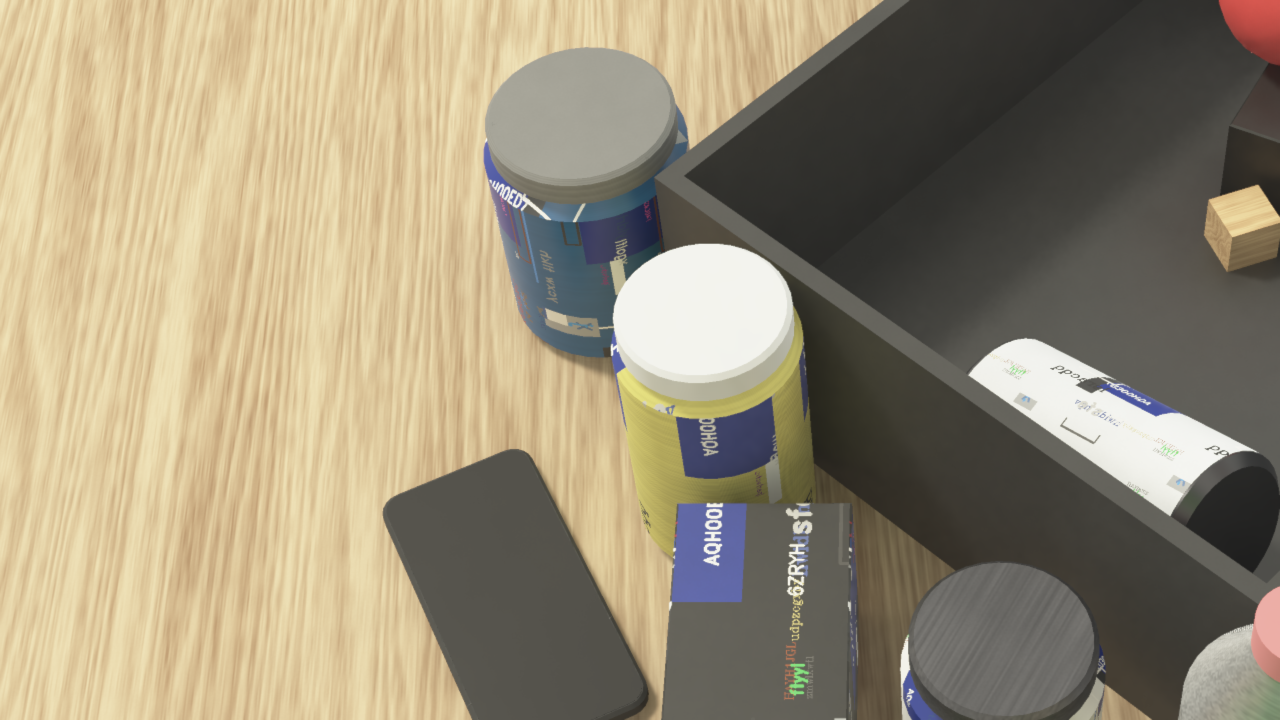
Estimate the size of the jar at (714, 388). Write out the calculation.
Physical size ≈ 10.2 cm
Opposite edges: (688, 246), (736, 503)
Size in the image = √((736 - 688)² + (503 - 246)²) = 261 px
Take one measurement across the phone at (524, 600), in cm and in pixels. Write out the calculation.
Physical size ≈ 6.7 cm
Opposite edges: (437, 639), (589, 572)
Size in the image = √((589 - 437)² + (639 - 572)²) = 166 px
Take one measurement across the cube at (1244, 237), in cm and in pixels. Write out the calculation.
Physical size ≈ 3.2 cm
Opposite edges: (1231, 193), (1253, 263)
Size in the image = √((1253 - 1231)² + (263 - 193)²) = 73 px
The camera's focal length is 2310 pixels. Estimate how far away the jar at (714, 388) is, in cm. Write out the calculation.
Distance from the camera = focal length · physical size / size in the image = 2310 · 10.2 / 261 = 90.3 cm
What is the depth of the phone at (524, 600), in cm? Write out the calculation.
Distance from the camera = focal length · physical size / size in the image = 2310 · 6.7 / 166 = 93.2 cm
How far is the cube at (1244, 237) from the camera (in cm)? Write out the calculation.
Distance from the camera = focal length · physical size / size in the image = 2310 · 3.2 / 73 = 101.3 cm
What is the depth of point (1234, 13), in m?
0.985
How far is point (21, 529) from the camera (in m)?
0.997
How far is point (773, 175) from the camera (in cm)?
96.7
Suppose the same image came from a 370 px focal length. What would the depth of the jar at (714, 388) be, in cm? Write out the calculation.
Distance from the camera = focal length · physical size / size in the image = 370 · 10.2 / 261 = 14.5 cm
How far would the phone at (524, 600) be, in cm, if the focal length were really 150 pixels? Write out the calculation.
Distance from the camera = focal length · physical size / size in the image = 150 · 6.7 / 166 = 6.1 cm
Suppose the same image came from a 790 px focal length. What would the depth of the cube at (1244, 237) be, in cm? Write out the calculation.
Distance from the camera = focal length · physical size / size in the image = 790 · 3.2 / 73 = 34.6 cm
